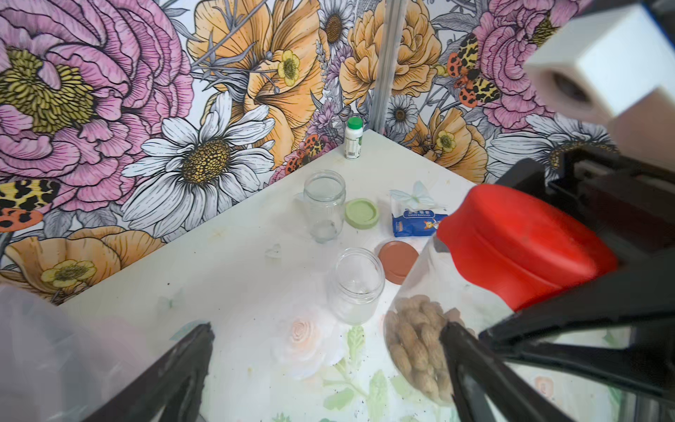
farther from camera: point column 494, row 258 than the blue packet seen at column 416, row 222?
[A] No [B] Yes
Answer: [A] No
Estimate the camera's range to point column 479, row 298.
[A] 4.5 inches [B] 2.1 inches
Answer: [A] 4.5 inches
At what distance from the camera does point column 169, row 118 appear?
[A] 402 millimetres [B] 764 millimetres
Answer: [A] 402 millimetres
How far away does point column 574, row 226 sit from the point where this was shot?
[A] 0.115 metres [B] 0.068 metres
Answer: [A] 0.115 metres
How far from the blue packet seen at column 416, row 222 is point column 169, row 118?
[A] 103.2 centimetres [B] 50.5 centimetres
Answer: [B] 50.5 centimetres
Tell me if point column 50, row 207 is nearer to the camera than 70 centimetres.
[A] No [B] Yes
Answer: [B] Yes
